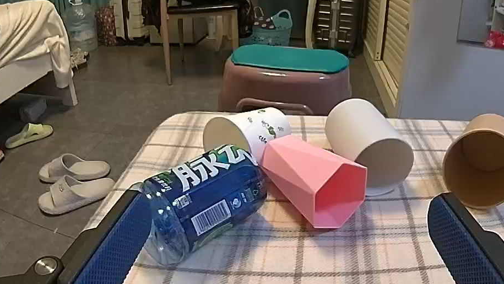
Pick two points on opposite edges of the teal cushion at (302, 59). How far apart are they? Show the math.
Actual size ≈ 30.6 cm
Edges: (232, 54), (348, 63)
Size in the image = √((348 − 232)² + (63 − 54)²) = 116 px
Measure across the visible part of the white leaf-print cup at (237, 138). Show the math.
Actual size ≈ 9.8 cm
Edges: (203, 144), (290, 131)
Size in the image = √((290 − 203)² + (144 − 131)²) = 88 px
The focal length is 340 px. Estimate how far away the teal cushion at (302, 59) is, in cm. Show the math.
Distance = focal length × actual size / size in the image = 340 × 30.6 / 116 = 89.7 cm
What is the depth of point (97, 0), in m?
2.942
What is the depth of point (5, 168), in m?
1.034
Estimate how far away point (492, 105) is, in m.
1.319
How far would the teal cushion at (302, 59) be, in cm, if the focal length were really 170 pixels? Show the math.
Distance = focal length × actual size / size in the image = 170 × 30.6 / 116 = 44.8 cm
